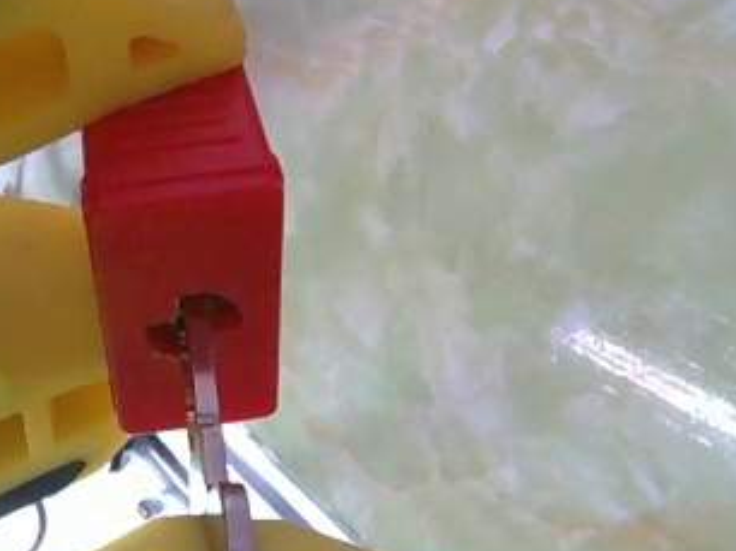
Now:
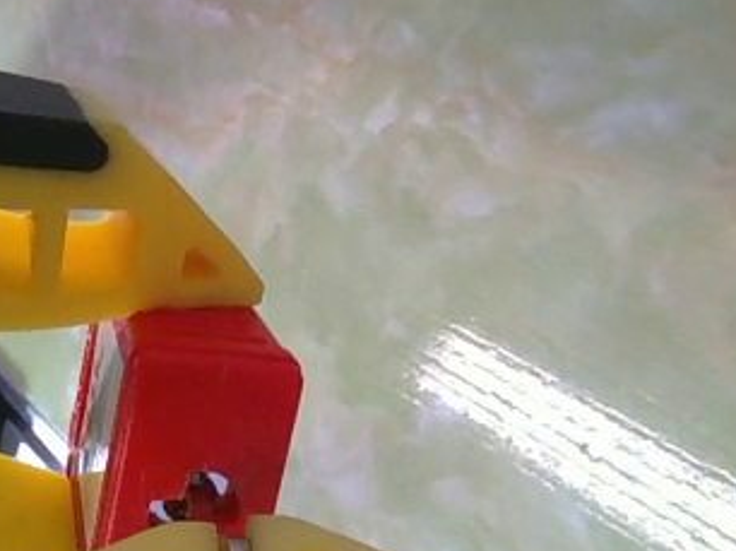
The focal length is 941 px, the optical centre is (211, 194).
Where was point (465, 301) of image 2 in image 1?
[593, 213]
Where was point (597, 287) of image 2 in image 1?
[734, 184]
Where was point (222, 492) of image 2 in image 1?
moved
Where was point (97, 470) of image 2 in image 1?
moved
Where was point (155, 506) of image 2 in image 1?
moved
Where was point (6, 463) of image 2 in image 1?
moved
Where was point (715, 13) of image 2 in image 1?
out of view
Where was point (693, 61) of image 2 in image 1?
out of view
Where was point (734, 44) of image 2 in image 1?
out of view
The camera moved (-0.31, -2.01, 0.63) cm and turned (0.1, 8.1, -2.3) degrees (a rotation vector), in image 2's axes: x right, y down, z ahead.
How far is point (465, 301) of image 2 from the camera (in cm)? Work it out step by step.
In image 1: (593, 213)
Lens distortion: small
With the camera's turn undone = (593, 213) rotated by (-0.1, -8.1, 2.3) degrees = (445, 226)
Parallax in y = 226 − 301 = -75 px
Pixels from centre = 226 − 194 = 32 px
Depth = (focal length × move down − pixels from centre × move ahead) ÷ parallax = (941 × (-2.01) − 32 × 0.63) ÷ (-75) = (-1891.41 − 20.16) ÷ (-75) = -1911.57 ÷ (-75) = 25.5 cm
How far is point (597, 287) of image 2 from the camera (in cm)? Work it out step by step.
In image 1: (734, 184)
Lens distortion: small
With the camera's turn undone = (734, 184) rotated by (-0.1, -8.1, 2.3) degrees = (572, 203)
Parallax in y = 203 − 287 = -84 px
Pixels from centre = 203 − 194 = 9 px
Depth = (focal length × move down − pixels from centre × move ahead) ÷ parallax = (941 × (-2.01) − 9 × 0.63) ÷ (-84) = (-1891.41 − 5.67) ÷ (-84) = -1897.08 ÷ (-84) = 22.6 cm
